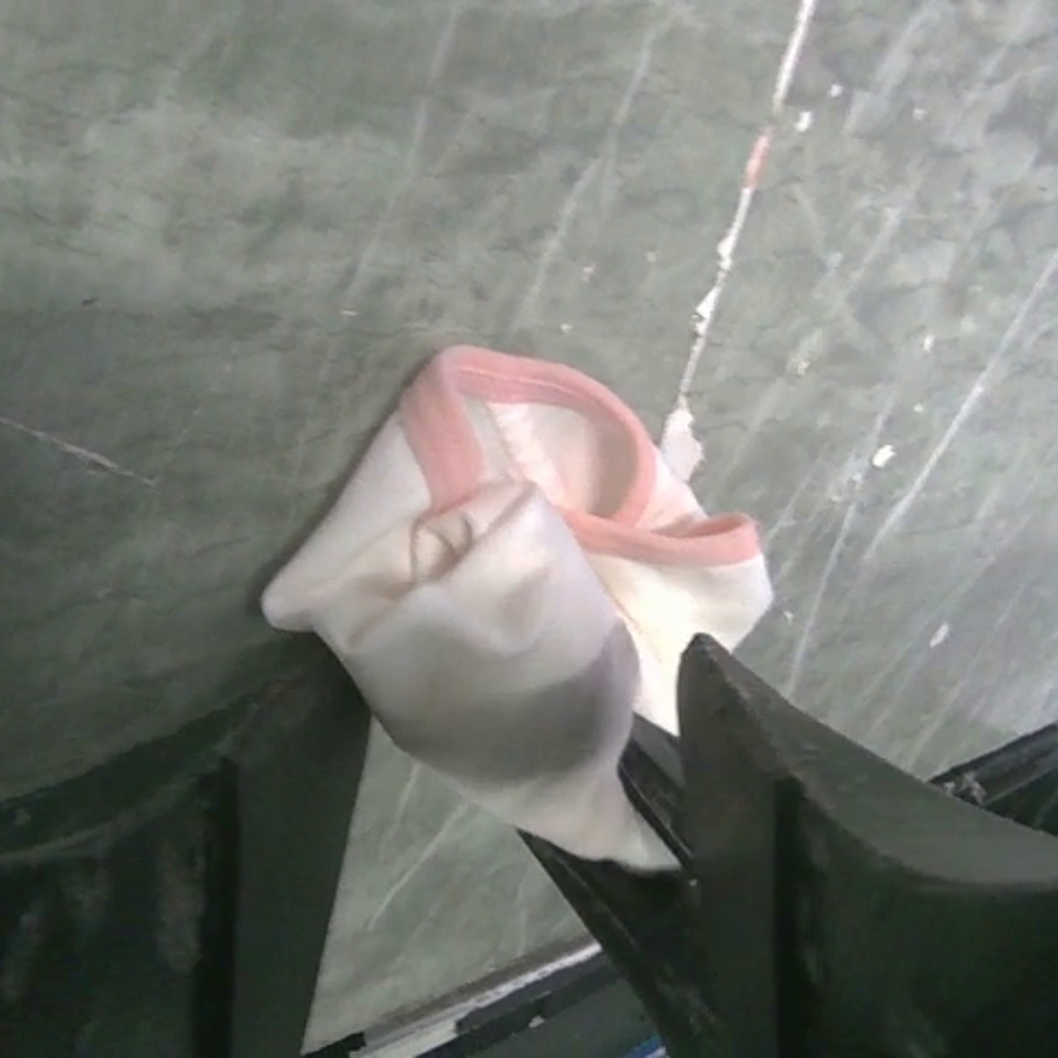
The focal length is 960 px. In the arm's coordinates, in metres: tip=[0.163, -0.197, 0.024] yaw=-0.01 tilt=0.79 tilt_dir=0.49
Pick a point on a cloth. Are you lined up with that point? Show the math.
Cloth: at (512, 571)
Where the gripper would land if lowered vertically: (513, 646)
Error right in the picture ~ -0.005 m
Error up in the picture ~ 0.020 m
Picture right, in the arm's axes = (cos(yaw), sin(yaw)) = (cos(-0.01), sin(-0.01)) = (1.000, -0.010)
Picture up, in the arm's axes = (-sin(yaw), cos(yaw)) = (0.010, 1.000)
Move = error right * picture right + error up * picture up = -0.005 * (1.000, -0.010) + 0.020 * (0.010, 1.000) = (-0.005, 0.020) m
Target = tip + move = (0.163, -0.197) + (-0.005, 0.020) = (0.158, -0.177) m
Length of the move = sqrt((-0.005)**2 + 0.020**2) = 0.021 m
Lined up (within 0.02 m)? 0.021 >= 0.02, so no
